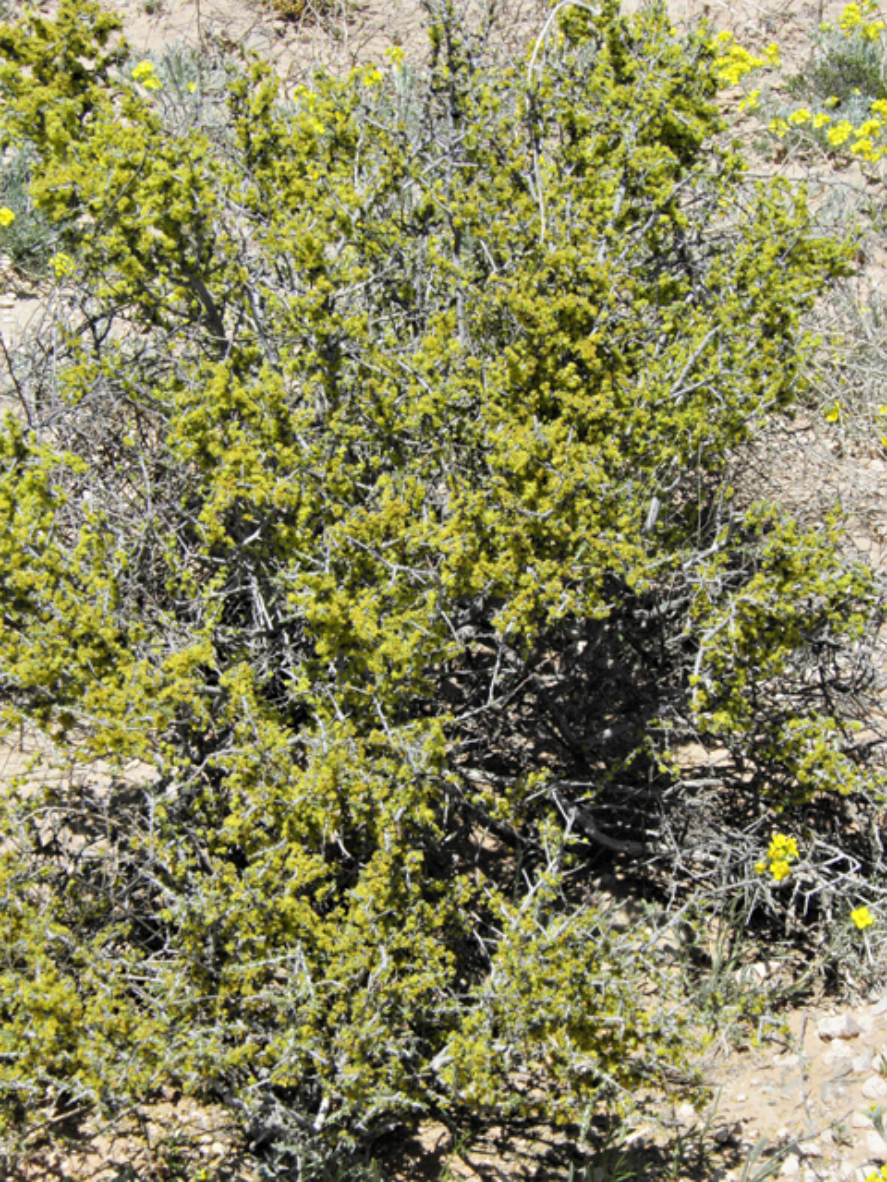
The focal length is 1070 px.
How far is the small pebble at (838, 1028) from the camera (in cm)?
339.1
